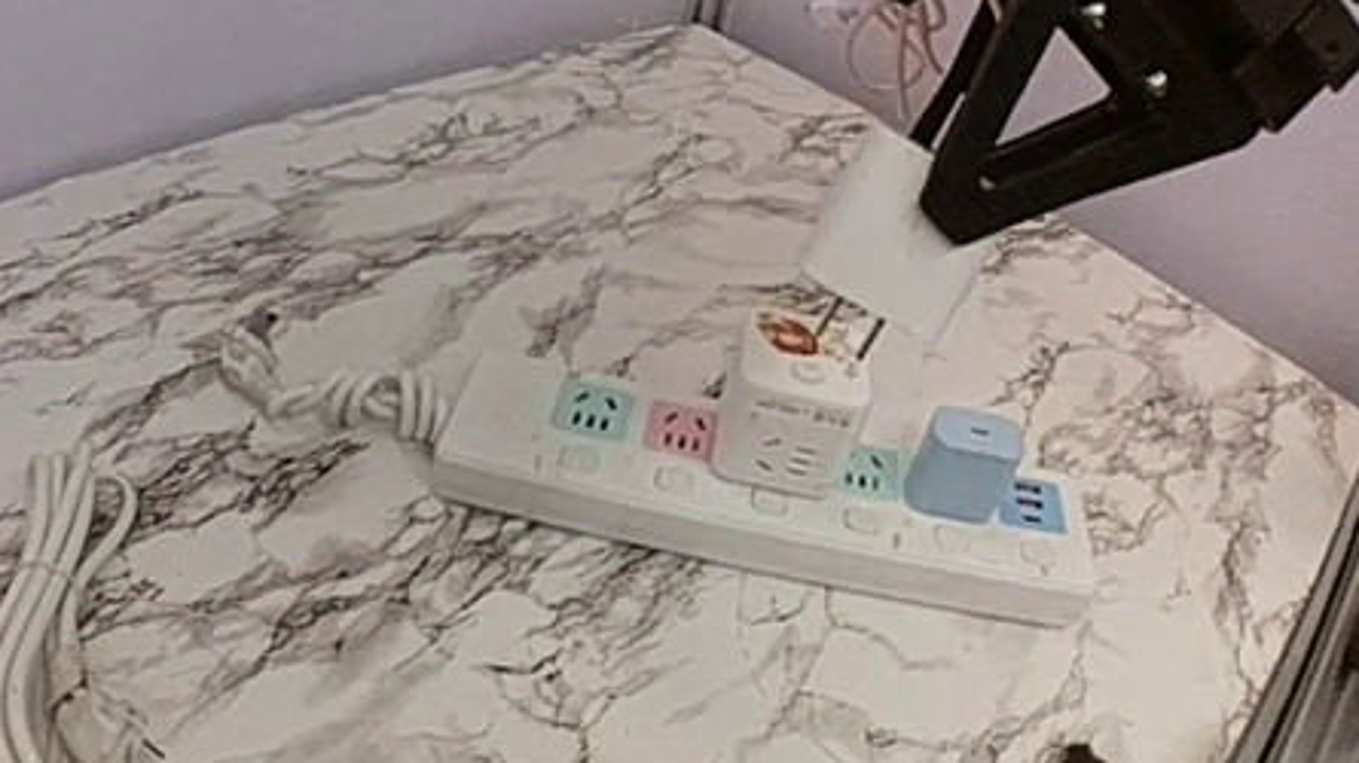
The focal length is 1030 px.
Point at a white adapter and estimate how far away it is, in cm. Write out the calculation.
Location: (795, 404)
Endpoints: (773, 488), (812, 331)
Size in the image = √((812 − 773)² + (488 − 331)²) = 162 px
Actual size ≈ 6.9 cm
Depth = focal length × actual size ÷ size in the image = 1030 × 6.9 ÷ 162 = 43.9 cm
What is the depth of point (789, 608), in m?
0.424
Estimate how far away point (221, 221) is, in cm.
60.6
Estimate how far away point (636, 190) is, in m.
0.694
